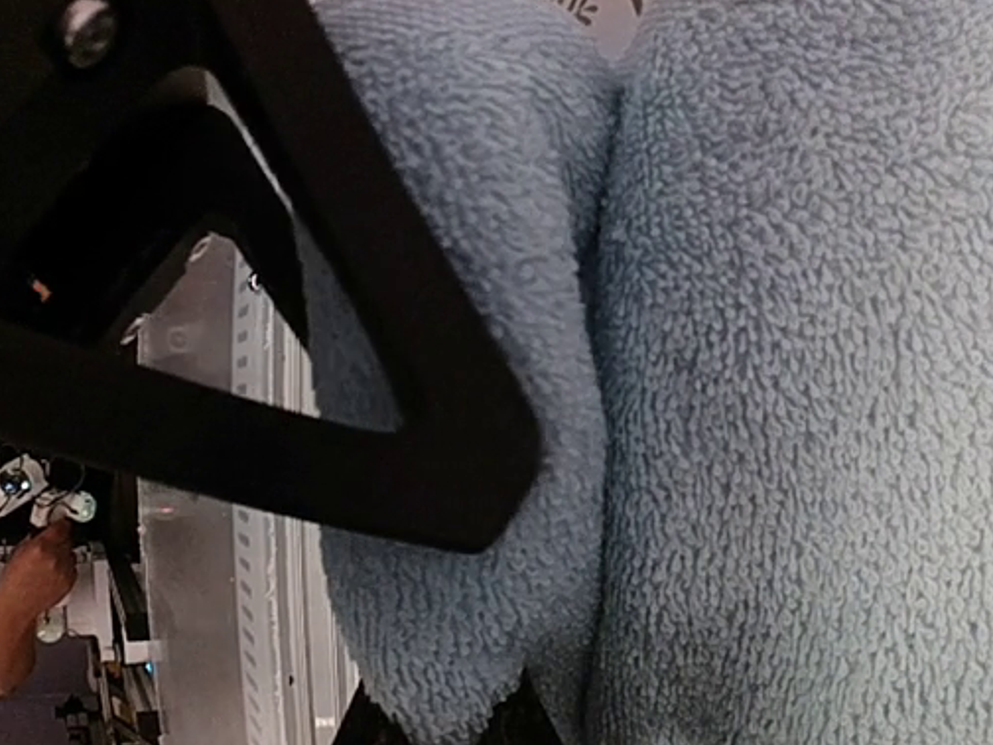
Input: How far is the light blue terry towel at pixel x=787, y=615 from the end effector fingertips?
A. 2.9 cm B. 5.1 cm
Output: B
